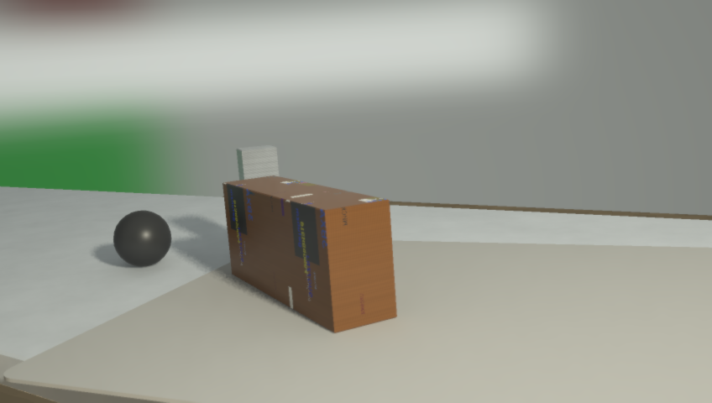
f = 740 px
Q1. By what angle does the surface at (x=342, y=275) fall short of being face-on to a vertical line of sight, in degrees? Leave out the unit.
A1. 90

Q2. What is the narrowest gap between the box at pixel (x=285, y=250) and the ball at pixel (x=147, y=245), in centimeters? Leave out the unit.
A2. 9.4

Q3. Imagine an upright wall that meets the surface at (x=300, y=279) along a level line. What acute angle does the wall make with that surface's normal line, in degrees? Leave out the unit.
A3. 90

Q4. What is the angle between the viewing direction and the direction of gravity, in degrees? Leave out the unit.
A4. 80

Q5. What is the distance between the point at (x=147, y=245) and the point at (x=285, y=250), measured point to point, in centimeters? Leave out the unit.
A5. 22.2

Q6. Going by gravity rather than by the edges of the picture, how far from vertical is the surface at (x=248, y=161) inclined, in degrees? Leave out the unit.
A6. 0

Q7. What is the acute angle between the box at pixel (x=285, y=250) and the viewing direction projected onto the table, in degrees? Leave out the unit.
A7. 29

